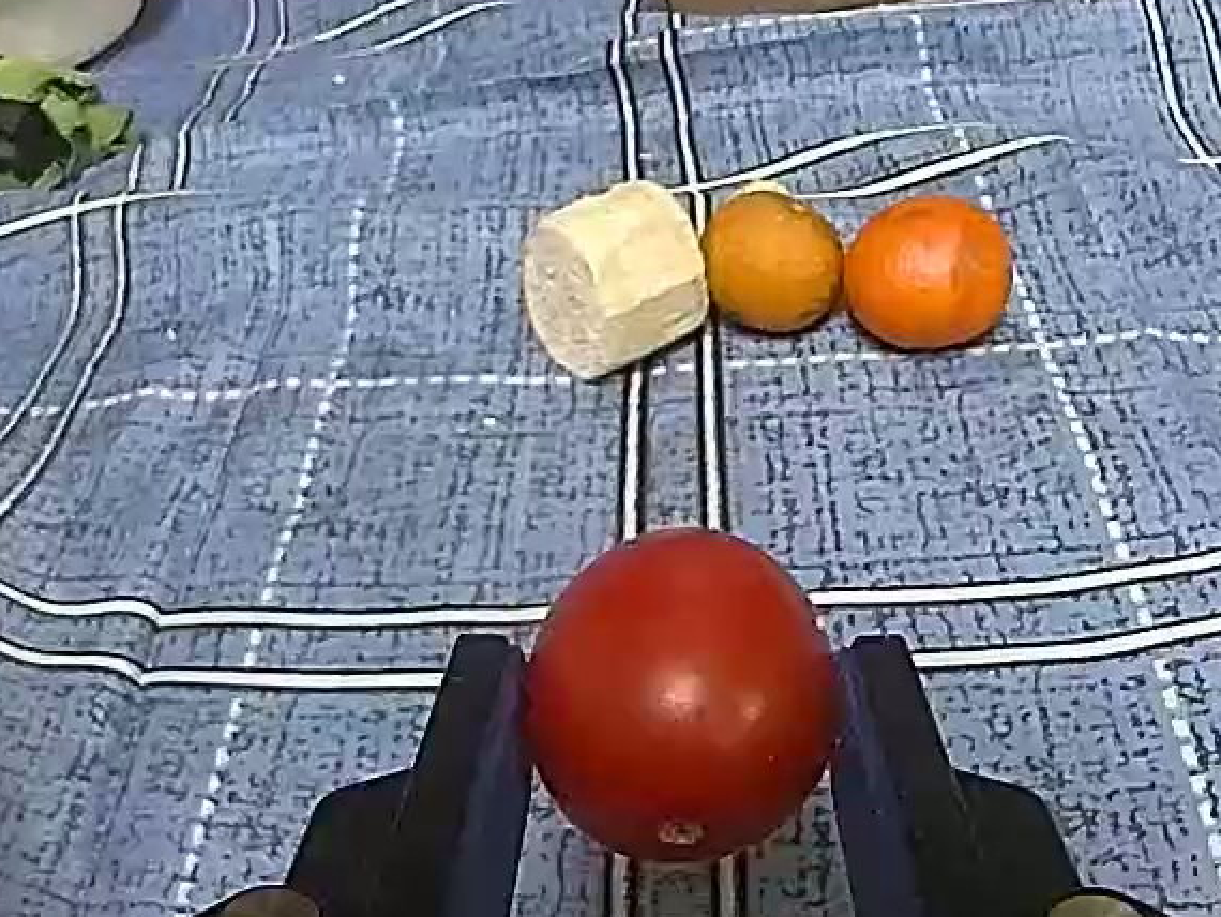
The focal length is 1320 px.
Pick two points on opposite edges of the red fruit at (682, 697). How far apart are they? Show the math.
Physical size ≈ 3.0 cm
Opposite edges: (682, 530), (682, 862)
Size in the image = 862 − 530 = 332 px
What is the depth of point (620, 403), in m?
0.28
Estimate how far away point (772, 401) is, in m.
0.27
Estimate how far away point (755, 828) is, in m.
0.11
